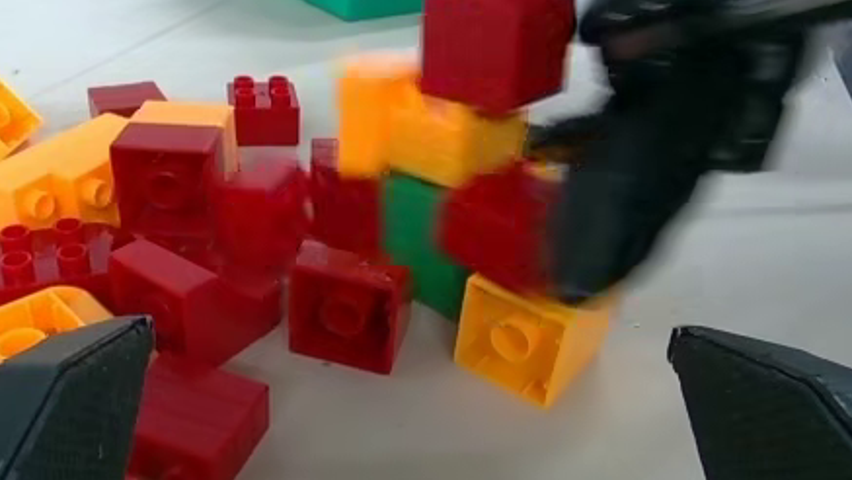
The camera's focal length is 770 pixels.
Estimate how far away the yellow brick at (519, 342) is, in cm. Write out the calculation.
Physical span ≈ 3.6 cm
Edges: (458, 332), (592, 355)
Span in the image = √((592 - 458)² + (355 - 332)²) = 136 px
Distance = focal length · physical span / span in the image = 770 · 3.6 / 136 = 20.4 cm
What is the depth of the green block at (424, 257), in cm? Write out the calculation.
Physical span ≈ 4.1 cm
Edges: (403, 177), (439, 310)
Span in the image = √((439 - 403)² + (310 - 177)²) = 138 px
Distance = focal length · physical span / span in the image = 770 · 4.1 / 138 = 22.9 cm
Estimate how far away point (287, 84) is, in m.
0.321
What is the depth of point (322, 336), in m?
0.206
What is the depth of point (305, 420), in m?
0.194
